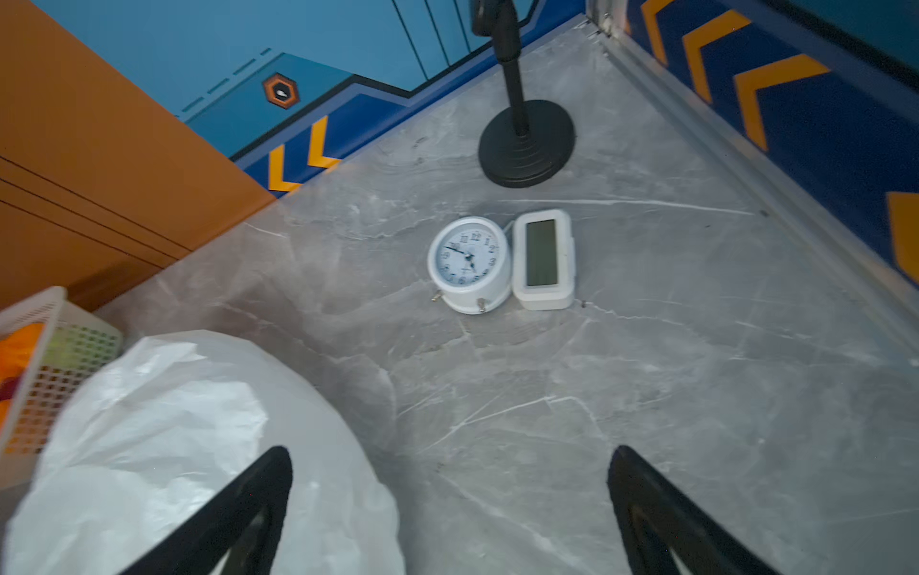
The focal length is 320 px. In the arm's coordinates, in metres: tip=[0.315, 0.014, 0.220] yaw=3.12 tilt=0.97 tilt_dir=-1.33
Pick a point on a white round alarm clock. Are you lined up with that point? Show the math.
White round alarm clock: pixel (470, 250)
Spot straight below the gripper: (535, 451)
Gap right in the image ≈ -0.038 m
Gap up in the image ≈ 0.170 m
Image right, in the arm's axes = (cos(yaw), sin(yaw)) = (cos(3.12), sin(3.12)) = (-1.000, 0.022)
Image up, in the arm's axes = (-sin(yaw), cos(yaw)) = (-0.022, -1.000)
Move = gap right × image right + gap up × image up = -0.038 × (-1.000, 0.022) + 0.170 × (-0.022, -1.000) = (0.034, -0.171) m
New position = tip + move = (0.315, 0.014) + (0.034, -0.171) = (0.349, -0.157) m
Distance to move = √(0.034² + (-0.171)²) = 0.174 m
Lined up (within 0.02 m)? 0.174 ≥ 0.02, so no
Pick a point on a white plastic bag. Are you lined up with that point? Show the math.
White plastic bag: pixel (186, 408)
Spot straight below the gripper: (535, 451)
Gap right in the image ≈ -0.242 m
Gap up in the image ≈ 0.031 m
Image right, in the arm's axes = (cos(yaw), sin(yaw)) = (cos(3.12), sin(3.12)) = (-1.000, 0.022)
Image up, in the arm's axes = (-sin(yaw), cos(yaw)) = (-0.022, -1.000)
Move = gap right × image right + gap up × image up = -0.242 × (-1.000, 0.022) + 0.031 × (-0.022, -1.000) = (0.241, -0.036) m
New position = tip + move = (0.315, 0.014) + (0.241, -0.036) = (0.556, -0.022) m
Distance to move = √(0.241² + (-0.036)²) = 0.244 m
Lined up (within 0.02 m)? 0.244 ≥ 0.02, so no
